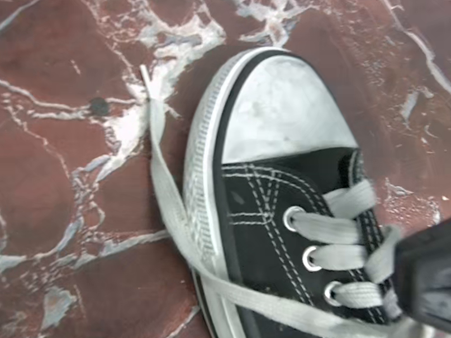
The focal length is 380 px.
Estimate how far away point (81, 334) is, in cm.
13.7
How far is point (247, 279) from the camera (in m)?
0.144
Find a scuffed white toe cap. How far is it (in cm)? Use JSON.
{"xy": [288, 120], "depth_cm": 15.8}
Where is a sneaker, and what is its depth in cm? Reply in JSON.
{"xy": [284, 246], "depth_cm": 15.2}
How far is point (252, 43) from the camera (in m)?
0.219
